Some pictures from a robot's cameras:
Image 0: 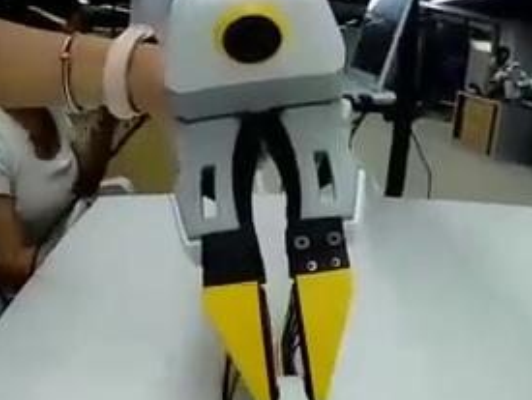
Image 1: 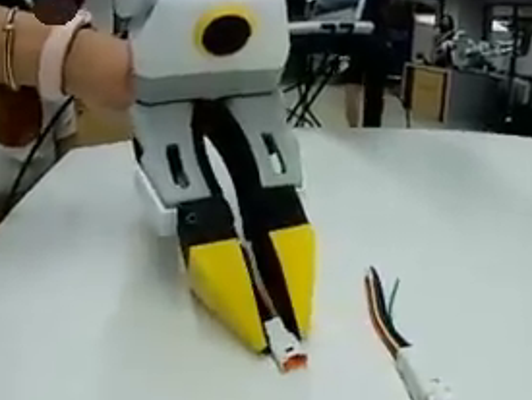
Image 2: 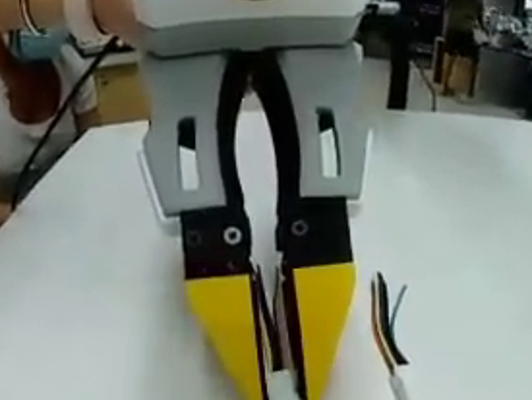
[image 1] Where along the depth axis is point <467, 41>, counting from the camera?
Point <467, 41> lies at roughly 426.4 cm from the camera.

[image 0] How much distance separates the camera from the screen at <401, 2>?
The distance between the lens and the screen at <401, 2> is 52.5 cm.

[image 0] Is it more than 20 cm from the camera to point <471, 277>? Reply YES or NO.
YES

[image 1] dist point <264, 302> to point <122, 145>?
In the real scene, point <264, 302> and point <122, 145> are separated by 40.1 cm, point to point.

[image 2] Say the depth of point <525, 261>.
Looking through the camera, point <525, 261> is about 21.9 cm away.

